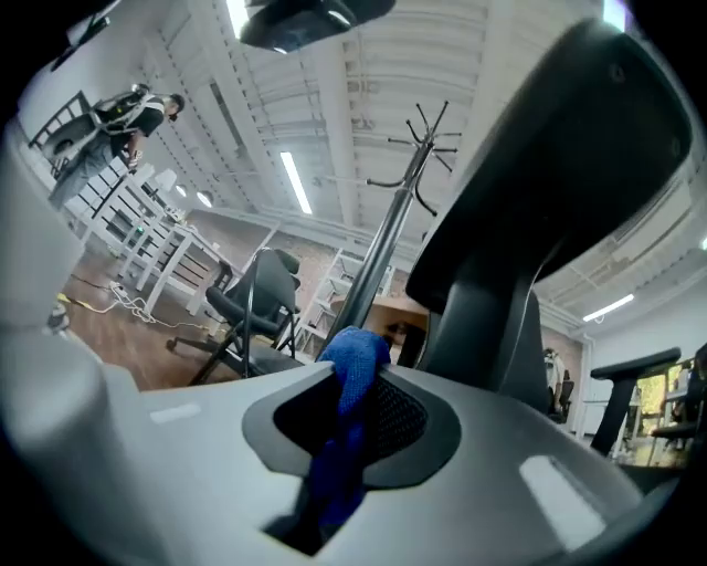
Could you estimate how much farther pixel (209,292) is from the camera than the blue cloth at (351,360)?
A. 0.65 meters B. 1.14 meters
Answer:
A. 0.65 meters
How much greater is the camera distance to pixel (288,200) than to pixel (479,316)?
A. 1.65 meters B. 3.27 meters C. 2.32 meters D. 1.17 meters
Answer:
B. 3.27 meters
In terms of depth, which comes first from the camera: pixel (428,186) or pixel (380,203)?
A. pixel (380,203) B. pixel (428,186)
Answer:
B. pixel (428,186)
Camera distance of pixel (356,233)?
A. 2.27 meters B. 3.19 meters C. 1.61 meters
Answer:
B. 3.19 meters
